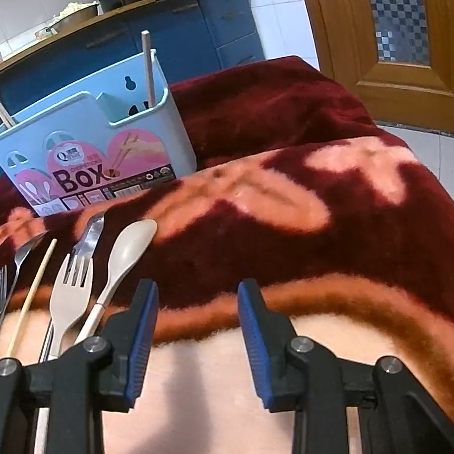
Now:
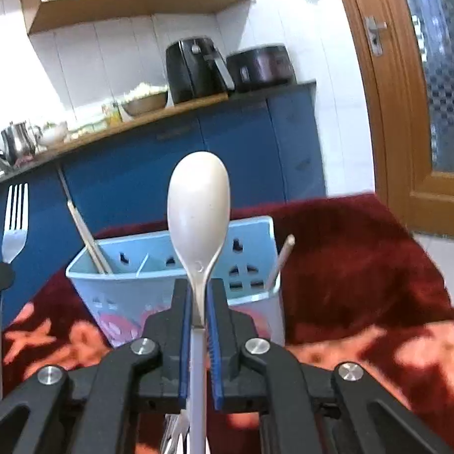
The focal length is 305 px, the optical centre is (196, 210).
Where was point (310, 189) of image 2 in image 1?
hidden
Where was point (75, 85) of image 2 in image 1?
[8, 20]
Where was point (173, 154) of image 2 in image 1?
[104, 59]
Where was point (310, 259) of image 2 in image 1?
[222, 105]
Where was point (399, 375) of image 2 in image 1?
[311, 179]
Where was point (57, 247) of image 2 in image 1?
hidden
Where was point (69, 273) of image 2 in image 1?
out of view
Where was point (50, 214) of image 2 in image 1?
out of view
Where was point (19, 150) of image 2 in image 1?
out of view
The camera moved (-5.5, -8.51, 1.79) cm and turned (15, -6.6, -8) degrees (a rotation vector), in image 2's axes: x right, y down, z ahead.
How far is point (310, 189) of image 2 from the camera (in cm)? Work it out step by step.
Match in image 1: hidden, so can't triangulate
Estimated depth ≈ 144.3 cm
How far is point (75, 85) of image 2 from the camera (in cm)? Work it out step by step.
Match in image 1: (8, 20)
Lens distortion: too large to triangulate
Estimated depth ≈ 115.1 cm
